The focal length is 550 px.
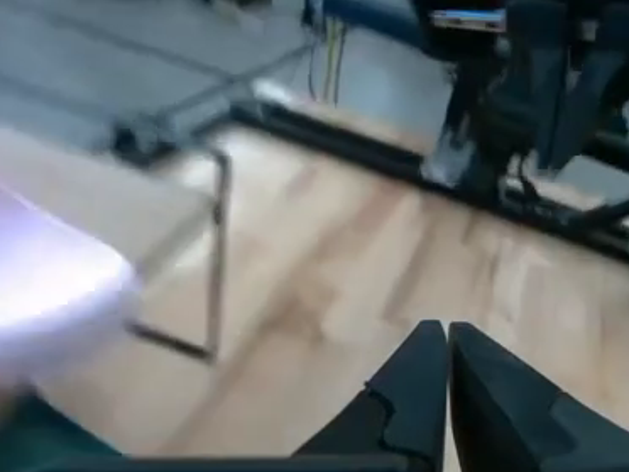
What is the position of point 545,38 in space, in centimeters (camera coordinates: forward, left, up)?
(24.0, -10.6, 9.1)

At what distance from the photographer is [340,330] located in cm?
47.8

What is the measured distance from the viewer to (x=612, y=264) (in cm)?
64.3

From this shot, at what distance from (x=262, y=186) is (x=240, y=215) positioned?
6.9cm

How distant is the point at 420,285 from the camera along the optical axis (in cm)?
54.8

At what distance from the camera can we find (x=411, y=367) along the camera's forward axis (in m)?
0.081

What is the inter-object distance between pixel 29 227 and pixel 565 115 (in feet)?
0.883

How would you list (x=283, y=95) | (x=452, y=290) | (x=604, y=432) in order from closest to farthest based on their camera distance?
1. (x=604, y=432)
2. (x=452, y=290)
3. (x=283, y=95)

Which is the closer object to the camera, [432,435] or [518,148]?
[432,435]

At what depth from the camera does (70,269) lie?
0.279 m

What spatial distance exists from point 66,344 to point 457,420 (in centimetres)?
19.1

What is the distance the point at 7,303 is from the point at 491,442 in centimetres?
24.1

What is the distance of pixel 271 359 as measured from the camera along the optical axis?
1.442 feet

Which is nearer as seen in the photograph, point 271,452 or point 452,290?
point 271,452

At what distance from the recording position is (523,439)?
59mm

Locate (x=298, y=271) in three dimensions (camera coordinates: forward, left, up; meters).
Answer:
(0.536, 0.013, -0.034)

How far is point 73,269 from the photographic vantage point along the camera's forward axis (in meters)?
0.279

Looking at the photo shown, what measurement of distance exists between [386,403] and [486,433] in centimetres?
1.5

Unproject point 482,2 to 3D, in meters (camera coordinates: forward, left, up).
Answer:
(0.282, -0.089, 0.123)

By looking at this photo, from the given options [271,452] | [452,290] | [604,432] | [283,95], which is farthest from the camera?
[283,95]

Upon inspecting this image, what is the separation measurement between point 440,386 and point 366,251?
0.508 meters

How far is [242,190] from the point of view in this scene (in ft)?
2.098

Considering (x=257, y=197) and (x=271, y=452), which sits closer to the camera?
(x=271, y=452)
